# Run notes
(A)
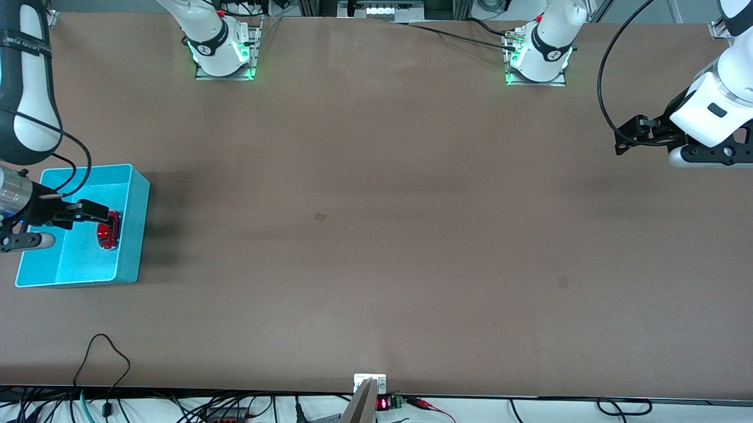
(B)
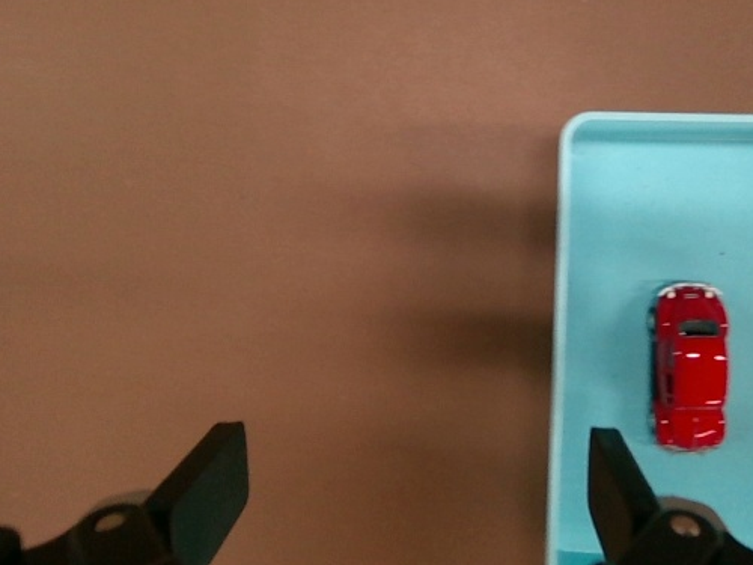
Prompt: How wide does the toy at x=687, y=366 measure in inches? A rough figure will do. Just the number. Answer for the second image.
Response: 2

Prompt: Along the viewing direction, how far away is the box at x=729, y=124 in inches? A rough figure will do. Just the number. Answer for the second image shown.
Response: 11

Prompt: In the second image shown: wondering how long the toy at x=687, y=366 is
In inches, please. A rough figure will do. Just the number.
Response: 4

